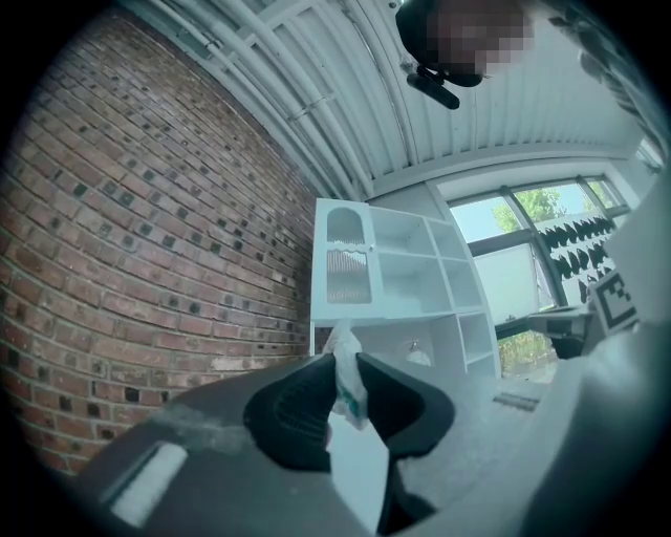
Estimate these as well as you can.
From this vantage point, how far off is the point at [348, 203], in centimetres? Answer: It's about 82 centimetres away.
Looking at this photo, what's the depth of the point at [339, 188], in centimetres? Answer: That's 141 centimetres.
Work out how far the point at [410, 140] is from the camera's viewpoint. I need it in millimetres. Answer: It's about 1205 millimetres away.
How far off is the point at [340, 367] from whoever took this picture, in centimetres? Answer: The point at [340, 367] sits about 10 centimetres away.
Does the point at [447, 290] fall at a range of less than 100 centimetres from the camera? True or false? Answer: True
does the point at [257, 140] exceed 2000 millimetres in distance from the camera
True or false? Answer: False
